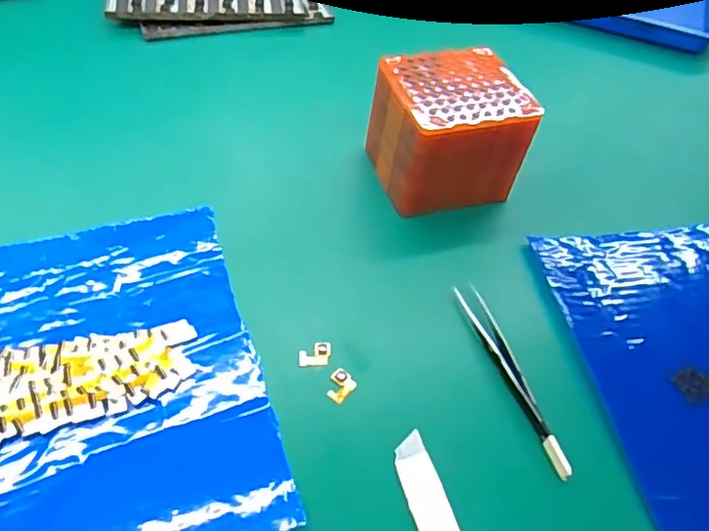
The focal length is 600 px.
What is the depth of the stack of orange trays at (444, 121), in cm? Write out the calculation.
Opposite edges: (369, 117), (542, 117)
True size across the line of sight ~ 12.5 cm
Size in the image = 542 - 369 = 173 px
Depth = focal length * true size / size in the image = 600 * 12.5 / 173 = 43.4 cm
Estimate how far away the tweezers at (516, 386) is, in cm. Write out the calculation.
Opposite edges: (455, 286), (568, 479)
True size across the line of sight ~ 13.0 cm
Size in the image = sqrt((568 - 455)**2 + (479 - 286)**2) = 224 px
Depth = focal length * true size / size in the image = 600 * 13.0 / 224 = 34.8 cm
